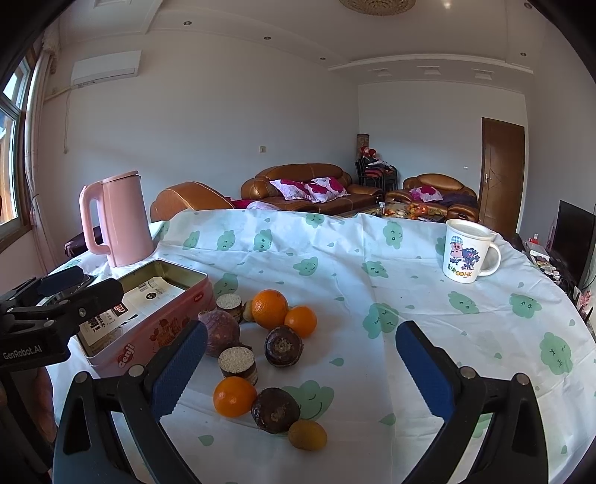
What's the distance between the small yellowish fruit seen at (307,435) and the pink open tin box seen at (157,331), in centimetres? Answer in JSON. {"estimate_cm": 19.1}
What's the distance between the white cartoon mug seen at (468,251) and the pink kettle seen at (119,220), in centimetres? Answer in JSON. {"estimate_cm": 70.4}
What's the distance between the purple round fruit seen at (220,332) and the surface at (414,290), in centimetres? Answer in JSON. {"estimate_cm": 28.5}
What's the distance between the surface at (341,69) and the surface at (338,173), in centimetres? Answer in JSON. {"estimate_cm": 211.9}
What's the distance between the surface at (154,93) and the surface at (247,172), in centimetres? Answer in JSON. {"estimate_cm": 163.0}
